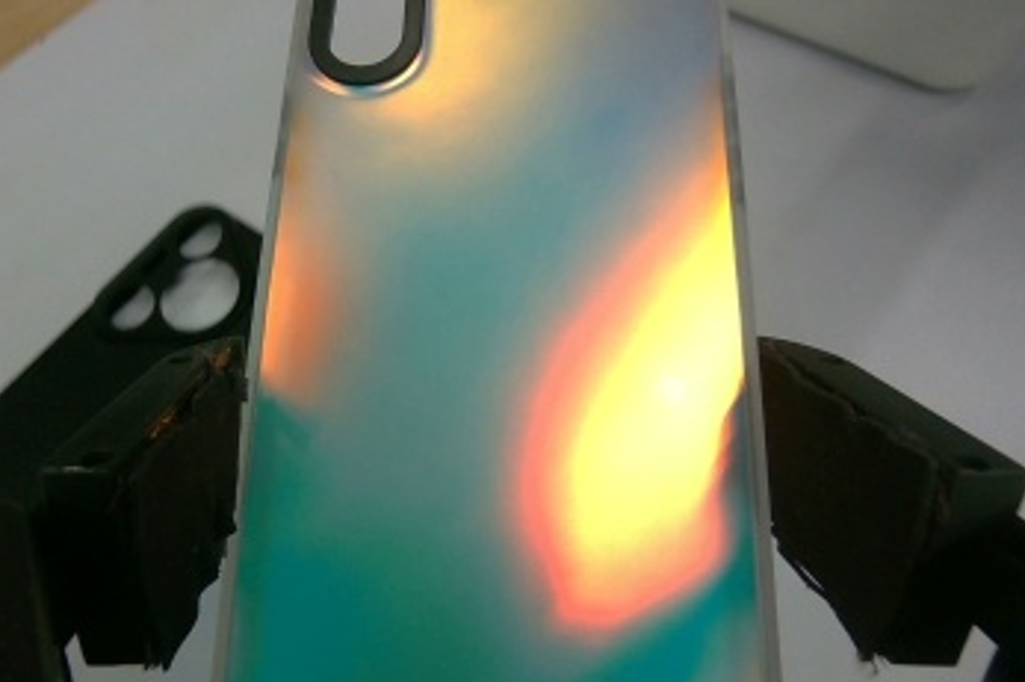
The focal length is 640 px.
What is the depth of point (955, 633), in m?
0.073
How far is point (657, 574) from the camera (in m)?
0.081
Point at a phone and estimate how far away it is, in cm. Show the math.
Position in the image: (506, 544)
Edge pixels: (261, 354), (751, 354)
Span in the image = 751 - 261 = 490 px
True span: about 6.9 cm
Depth = focal length * true span / span in the image = 640 * 6.9 / 490 = 9.0 cm
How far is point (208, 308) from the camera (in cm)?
22.4
